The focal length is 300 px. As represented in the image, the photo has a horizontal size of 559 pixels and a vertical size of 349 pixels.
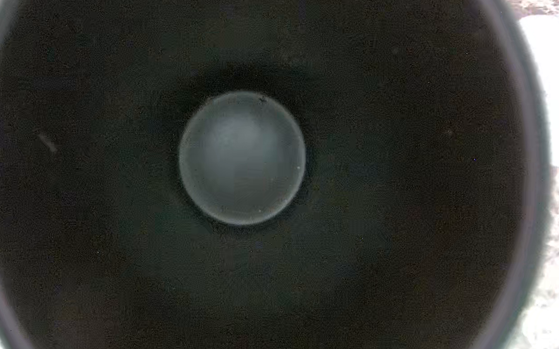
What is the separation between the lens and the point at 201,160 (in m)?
0.140

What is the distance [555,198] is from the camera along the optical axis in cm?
26.5

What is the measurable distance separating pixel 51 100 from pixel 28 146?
0.40 inches

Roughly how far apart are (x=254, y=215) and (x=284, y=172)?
23mm

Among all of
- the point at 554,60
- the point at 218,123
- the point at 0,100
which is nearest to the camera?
the point at 0,100

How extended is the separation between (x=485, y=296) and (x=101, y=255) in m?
0.075

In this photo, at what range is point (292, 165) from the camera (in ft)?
0.470

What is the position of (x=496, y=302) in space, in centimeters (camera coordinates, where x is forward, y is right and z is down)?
(5.1, 3.1, 1.7)

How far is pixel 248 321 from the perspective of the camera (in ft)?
0.279

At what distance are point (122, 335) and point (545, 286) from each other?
30.6 cm

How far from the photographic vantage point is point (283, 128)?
0.466 feet

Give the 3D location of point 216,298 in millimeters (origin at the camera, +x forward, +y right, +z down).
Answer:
(92, -20, 34)

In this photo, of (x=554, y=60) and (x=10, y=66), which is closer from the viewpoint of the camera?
(x=10, y=66)

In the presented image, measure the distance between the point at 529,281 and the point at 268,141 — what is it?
10.5cm

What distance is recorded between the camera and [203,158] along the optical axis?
14.0cm

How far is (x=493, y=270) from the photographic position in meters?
0.053

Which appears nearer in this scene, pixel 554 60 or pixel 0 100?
pixel 0 100

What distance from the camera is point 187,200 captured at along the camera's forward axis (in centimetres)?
13.3

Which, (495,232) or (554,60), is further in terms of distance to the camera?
(554,60)

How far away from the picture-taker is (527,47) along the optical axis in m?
0.049

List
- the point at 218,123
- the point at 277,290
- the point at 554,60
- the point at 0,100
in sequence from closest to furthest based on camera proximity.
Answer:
the point at 0,100 < the point at 277,290 < the point at 218,123 < the point at 554,60

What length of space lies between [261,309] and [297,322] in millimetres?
14

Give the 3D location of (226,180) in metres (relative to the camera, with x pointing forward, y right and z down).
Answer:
(0.141, -0.026, 0.002)
